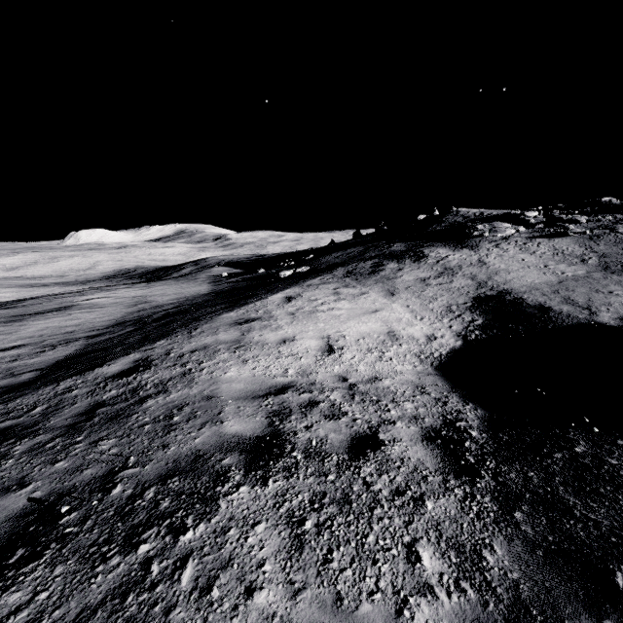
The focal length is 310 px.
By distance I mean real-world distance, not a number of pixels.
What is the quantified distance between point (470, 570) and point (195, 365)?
532 cm

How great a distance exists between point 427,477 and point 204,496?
6.97 feet

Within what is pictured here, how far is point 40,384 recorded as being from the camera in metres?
5.99

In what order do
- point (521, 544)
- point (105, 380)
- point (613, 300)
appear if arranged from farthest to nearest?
point (613, 300), point (105, 380), point (521, 544)

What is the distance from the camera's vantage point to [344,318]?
9.29 m

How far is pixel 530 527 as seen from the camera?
2.50 m

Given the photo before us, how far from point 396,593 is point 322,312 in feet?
26.7

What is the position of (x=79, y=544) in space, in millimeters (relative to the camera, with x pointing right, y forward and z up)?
(-1729, 2320, -1737)

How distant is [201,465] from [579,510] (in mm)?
3392

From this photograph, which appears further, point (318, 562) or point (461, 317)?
point (461, 317)

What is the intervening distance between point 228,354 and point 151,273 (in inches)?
3184

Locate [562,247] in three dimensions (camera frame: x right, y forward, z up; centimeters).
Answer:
(1378, 1712, 351)

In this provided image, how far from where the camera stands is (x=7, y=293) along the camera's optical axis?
54.3 metres

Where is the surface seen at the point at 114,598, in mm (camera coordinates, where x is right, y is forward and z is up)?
(-1208, 1909, -1757)

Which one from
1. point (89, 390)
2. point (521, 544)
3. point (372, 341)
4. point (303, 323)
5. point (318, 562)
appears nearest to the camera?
point (318, 562)

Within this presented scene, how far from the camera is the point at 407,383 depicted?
598 cm

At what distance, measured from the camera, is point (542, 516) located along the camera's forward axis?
260 cm

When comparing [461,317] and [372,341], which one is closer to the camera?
[372,341]

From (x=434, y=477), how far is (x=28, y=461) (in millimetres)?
4413

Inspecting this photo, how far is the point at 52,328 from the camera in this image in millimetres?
11391

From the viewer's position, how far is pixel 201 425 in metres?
3.93

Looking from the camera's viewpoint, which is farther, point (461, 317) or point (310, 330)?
point (461, 317)

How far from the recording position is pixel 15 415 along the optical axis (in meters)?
4.83
